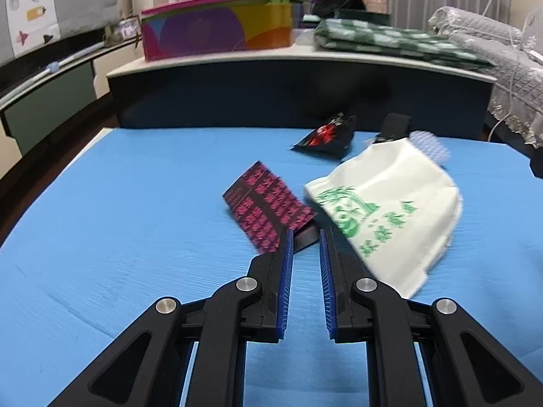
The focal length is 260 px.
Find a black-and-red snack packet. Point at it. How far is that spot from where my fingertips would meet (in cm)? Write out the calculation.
Where the fingertips would meet: at (306, 237), depth ≈ 13.1 cm
Black-and-red snack packet: at (263, 205), depth ≈ 20.7 cm
Ahead = object depth - fingertip depth = 20.7 - 13.1 = 7.6 cm
Right of the fingertips ≈ -3.5 cm
Down from the fingertips ≈ -0.6 cm
Distance = √(ahead² + right² + down²) = √(7.6² + (-3.5)² + (-0.6)²) = 8.4 cm
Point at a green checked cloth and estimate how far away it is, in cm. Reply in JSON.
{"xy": [360, 36], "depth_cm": 29.3}
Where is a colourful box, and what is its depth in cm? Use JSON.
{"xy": [244, 19], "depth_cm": 29.7}
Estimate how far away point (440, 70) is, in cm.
28.0
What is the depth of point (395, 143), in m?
0.20
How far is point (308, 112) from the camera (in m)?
0.33
